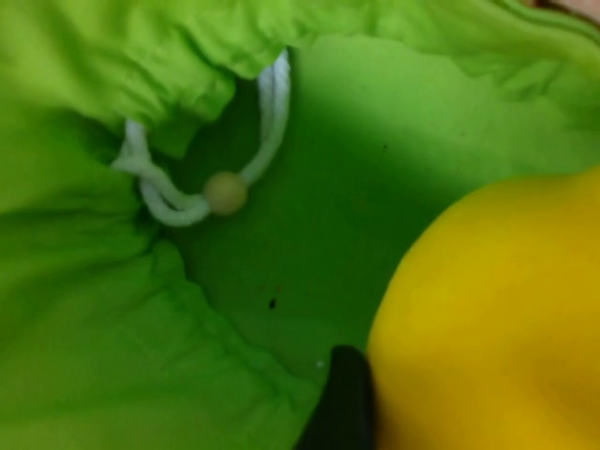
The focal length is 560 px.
1. Estimate the camera's range to the surface at (334, 387). (Unit: cm) No need to be exact. Format: JSON
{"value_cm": 10}
2. Can you tell how far the surface at (361, 377) is from the camera? (Unit: cm) No need to be exact. Format: JSON
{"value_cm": 10}
